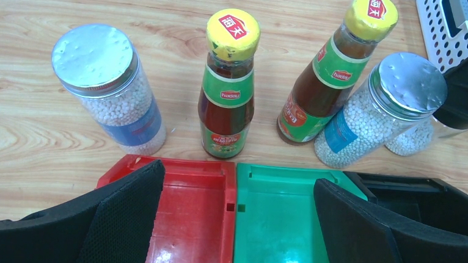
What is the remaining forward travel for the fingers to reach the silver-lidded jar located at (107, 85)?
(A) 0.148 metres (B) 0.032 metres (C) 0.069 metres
(C) 0.069 metres
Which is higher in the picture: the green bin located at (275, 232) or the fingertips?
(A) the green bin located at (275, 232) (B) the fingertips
(B) the fingertips
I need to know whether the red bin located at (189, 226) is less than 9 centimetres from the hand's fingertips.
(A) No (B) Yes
(A) No
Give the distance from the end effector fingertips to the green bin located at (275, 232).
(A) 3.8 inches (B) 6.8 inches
(B) 6.8 inches
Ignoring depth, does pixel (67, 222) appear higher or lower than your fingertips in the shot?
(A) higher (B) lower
(B) lower
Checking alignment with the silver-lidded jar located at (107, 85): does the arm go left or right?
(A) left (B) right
(A) left
